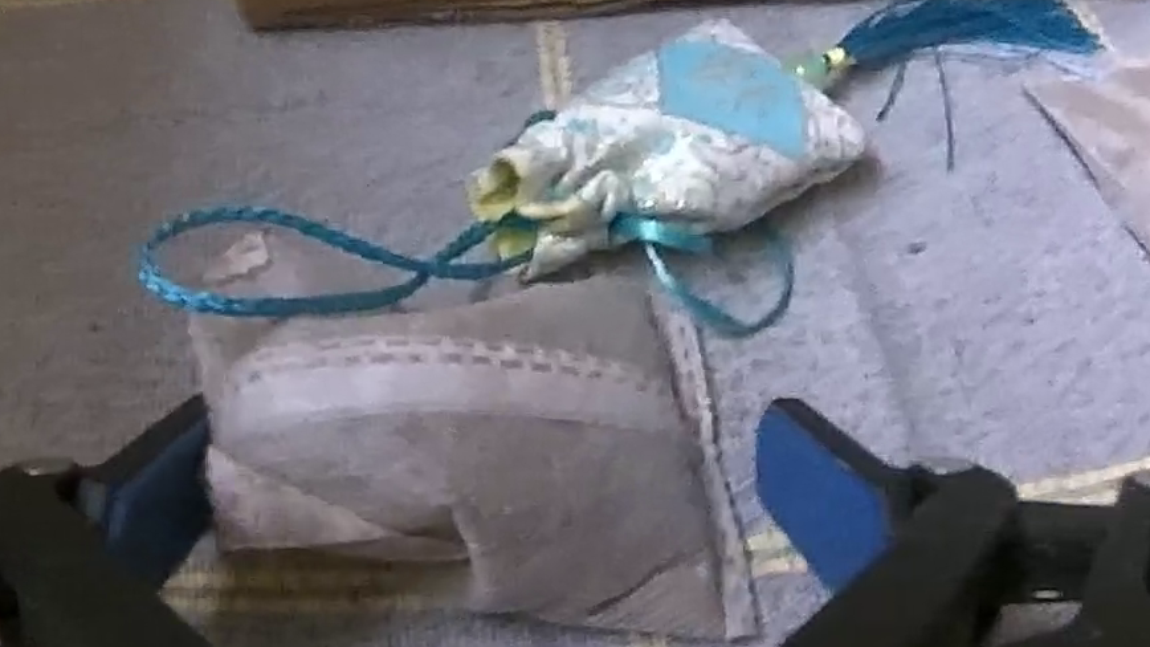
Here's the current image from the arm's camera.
Q: If something is placed just right of the blue patterned sachet at (696, 137) in the picture, is it on the side of the blue patterned sachet at (696, 137) that faces the folded grey pouch?
A: no
Q: If the folded grey pouch and the blue patterned sachet at (696, 137) were packed in a box in reverse order from how the photo shows them, which side would the folded grey pouch be on, left or right?
A: right
